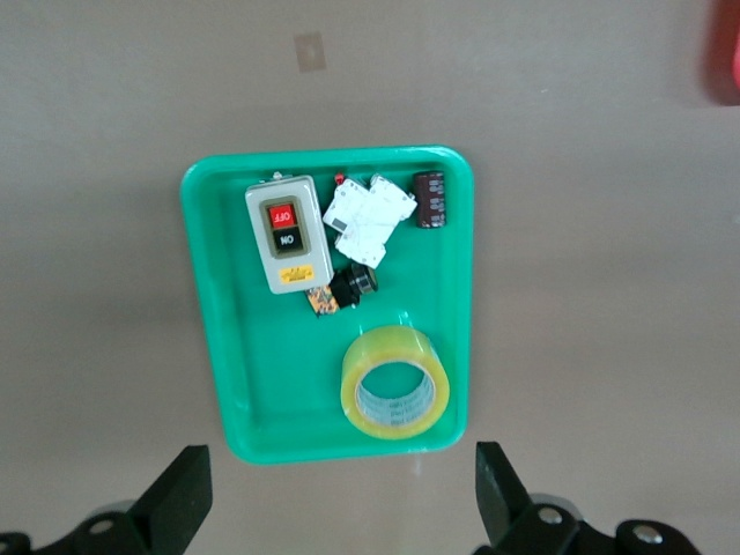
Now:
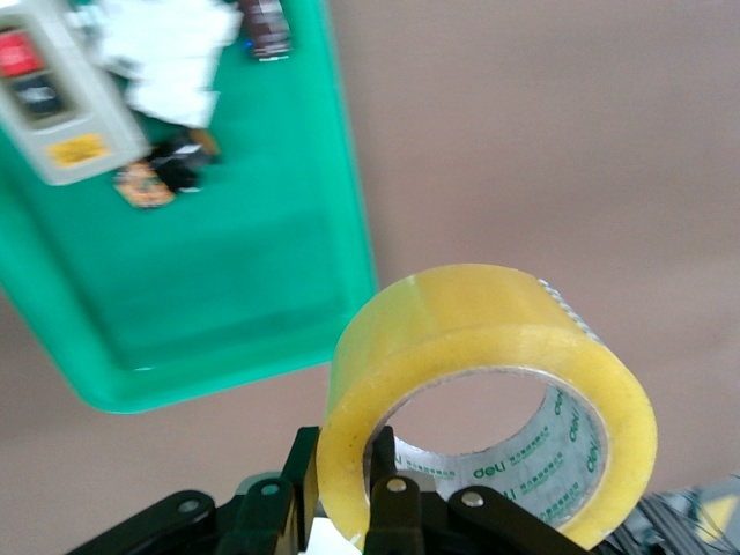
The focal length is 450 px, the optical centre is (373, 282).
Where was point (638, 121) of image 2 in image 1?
[698, 298]
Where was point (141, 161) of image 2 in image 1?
[328, 284]
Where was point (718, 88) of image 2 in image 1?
out of view
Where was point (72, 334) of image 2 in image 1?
[236, 394]
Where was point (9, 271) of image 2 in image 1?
[217, 342]
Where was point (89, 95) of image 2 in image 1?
[313, 241]
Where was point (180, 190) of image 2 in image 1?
[345, 304]
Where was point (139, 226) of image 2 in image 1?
[304, 323]
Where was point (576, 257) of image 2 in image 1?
[638, 399]
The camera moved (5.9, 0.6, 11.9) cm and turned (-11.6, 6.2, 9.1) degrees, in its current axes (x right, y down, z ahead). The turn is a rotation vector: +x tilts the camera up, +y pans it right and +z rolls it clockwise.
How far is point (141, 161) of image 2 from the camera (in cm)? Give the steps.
Same point in image 1: (328, 284)
Lens distortion: small
With the camera's turn undone = (328, 284) rotated by (11.6, -6.2, -9.1) degrees = (270, 203)
Shift in x = 270 - 141 = 129 px
Pixels from centre = 270 - 373 = -103 px
Depth = (focal length * move right - pixels from centre * move ahead) / shift = (450 * 5.9 - (-103) * 11.9) / 129 = (2655 - (-1225.7)) / 129 = 3880.7 / 129 = 30.1 cm
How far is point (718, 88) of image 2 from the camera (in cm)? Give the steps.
Same point in image 1: out of view, so can't triangulate
Depth ≈ 40.2 cm
